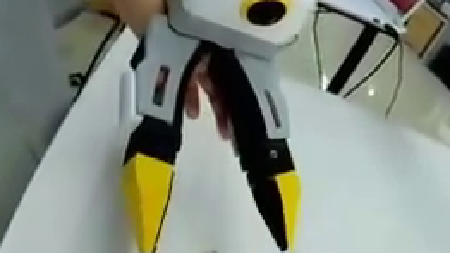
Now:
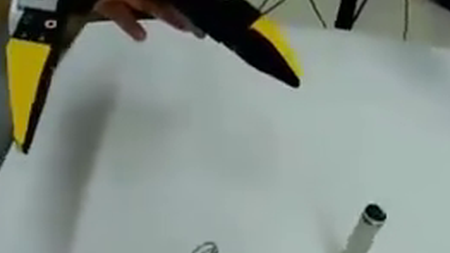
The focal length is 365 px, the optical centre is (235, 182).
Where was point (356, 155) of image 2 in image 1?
[322, 211]
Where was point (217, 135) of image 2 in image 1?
[226, 169]
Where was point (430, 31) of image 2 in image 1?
[413, 100]
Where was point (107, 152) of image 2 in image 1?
hidden
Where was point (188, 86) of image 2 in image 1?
[209, 119]
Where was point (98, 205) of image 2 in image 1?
hidden
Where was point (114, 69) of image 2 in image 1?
hidden
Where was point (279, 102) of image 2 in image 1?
hidden
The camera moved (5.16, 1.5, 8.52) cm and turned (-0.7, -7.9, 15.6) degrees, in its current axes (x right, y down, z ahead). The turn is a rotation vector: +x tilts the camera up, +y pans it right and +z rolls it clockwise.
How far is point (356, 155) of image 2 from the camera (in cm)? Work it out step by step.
Same point in image 1: (322, 211)
Lens distortion: too large to triangulate
Depth by eye ≈ 27.8 cm
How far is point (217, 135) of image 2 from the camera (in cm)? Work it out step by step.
Same point in image 1: (226, 169)
Lens distortion: small
Without the rotation = (226, 169) rotated by (0.7, 7.9, -15.6) degrees = (272, 161)
Shift in x = 272 - 217 = 55 px
Pixels from centre = 272 - 235 = 37 px
Depth = (focal length · move right - pixels from centre · move ahead) / shift = (365 · 5.16 - 37 · 8.52) / 55 = (1883.4 - 315.24) / 55 = 1568.16 / 55 = 28.5 cm
